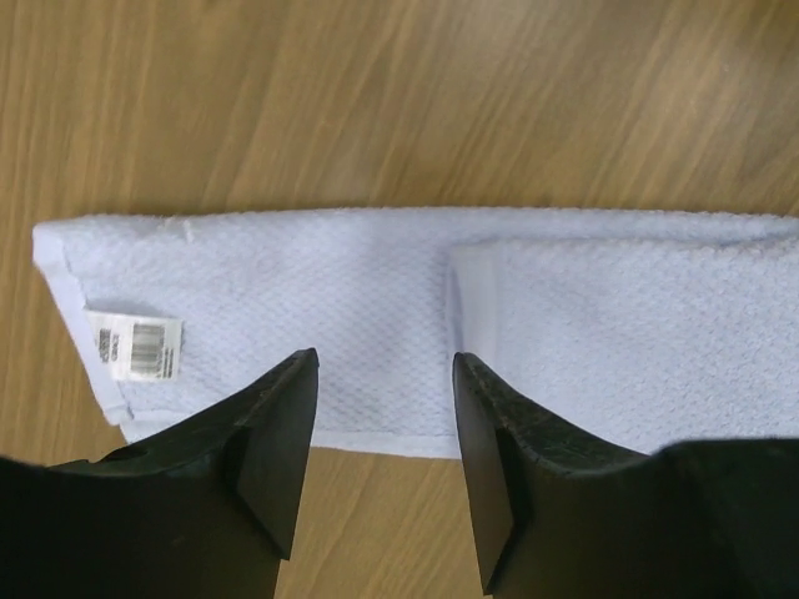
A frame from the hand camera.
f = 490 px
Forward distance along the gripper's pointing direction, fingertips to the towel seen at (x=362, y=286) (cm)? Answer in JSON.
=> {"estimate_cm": 6.1}
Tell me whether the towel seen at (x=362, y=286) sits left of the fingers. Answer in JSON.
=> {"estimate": true}
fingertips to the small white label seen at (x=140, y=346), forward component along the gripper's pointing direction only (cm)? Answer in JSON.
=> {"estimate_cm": 4.7}
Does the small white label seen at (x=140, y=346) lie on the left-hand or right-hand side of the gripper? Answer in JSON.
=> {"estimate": "left"}
